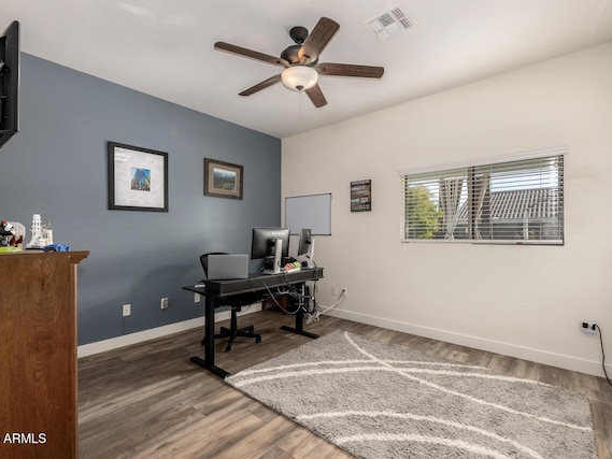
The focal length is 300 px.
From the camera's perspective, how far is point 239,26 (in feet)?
7.59

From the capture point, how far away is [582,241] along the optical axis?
253 centimetres

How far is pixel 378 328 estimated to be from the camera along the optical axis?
149 inches

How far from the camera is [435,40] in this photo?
2.42 metres

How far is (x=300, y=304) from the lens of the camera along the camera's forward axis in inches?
139

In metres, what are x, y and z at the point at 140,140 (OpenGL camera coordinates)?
(-1.84, 0.99, -3.41)

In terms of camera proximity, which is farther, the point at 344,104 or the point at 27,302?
the point at 344,104

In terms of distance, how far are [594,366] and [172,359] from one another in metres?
3.72

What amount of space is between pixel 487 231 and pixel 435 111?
1.47 metres

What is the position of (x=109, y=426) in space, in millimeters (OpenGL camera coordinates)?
(-1225, -1228, -1912)

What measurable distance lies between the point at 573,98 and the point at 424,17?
5.21 feet

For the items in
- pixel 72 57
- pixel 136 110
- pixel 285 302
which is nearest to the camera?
pixel 72 57

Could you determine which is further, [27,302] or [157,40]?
[157,40]

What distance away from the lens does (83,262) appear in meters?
2.97

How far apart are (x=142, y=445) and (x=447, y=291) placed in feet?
9.82

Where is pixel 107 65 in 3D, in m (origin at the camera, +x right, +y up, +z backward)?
(-1.86, 1.54, -2.88)

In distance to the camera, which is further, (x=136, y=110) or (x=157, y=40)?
(x=136, y=110)

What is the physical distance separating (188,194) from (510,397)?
380 cm

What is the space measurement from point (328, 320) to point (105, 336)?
2.56 meters

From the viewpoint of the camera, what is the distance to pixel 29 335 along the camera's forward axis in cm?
115

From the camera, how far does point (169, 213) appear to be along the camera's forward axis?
3.65m

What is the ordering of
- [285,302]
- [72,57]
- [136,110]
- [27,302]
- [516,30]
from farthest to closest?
[285,302]
[136,110]
[72,57]
[516,30]
[27,302]

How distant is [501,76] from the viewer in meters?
2.95
